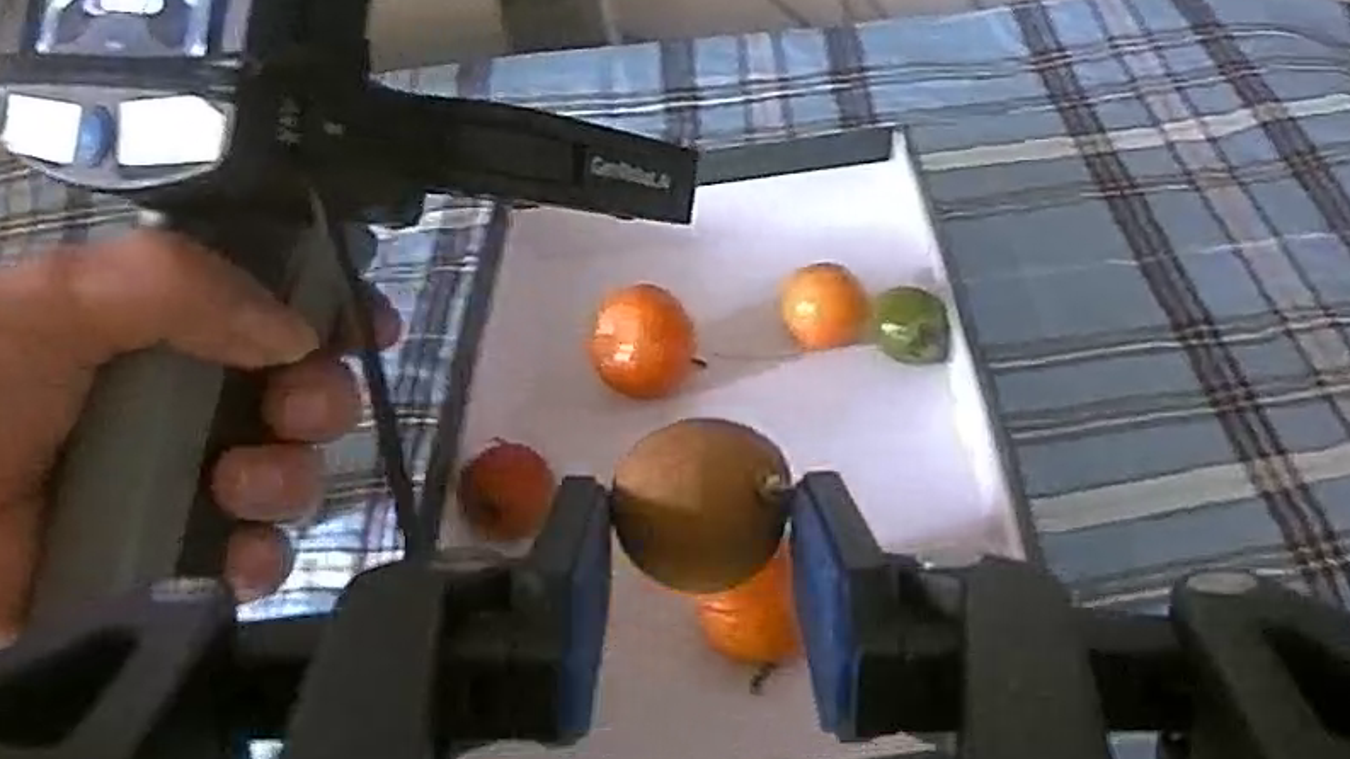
Q: For an arm entering from the right edge of the camera's view, which of the reddish fruit at column 647, row 344 or the small green fruit at column 911, row 322 is first in line?
A. the small green fruit
B. the reddish fruit
A: A
Q: If you stood in front of the camera facing into its lens, which hand would be on the side of the blue plaid cloth at column 1270, row 322: left or right?
A. left
B. right
A: A
Q: If my eyes are on the small green fruit at column 911, row 322 and I'm where the camera is, should I glance right or left to spot the brown fruit at column 703, row 484?
A. left
B. right
A: A
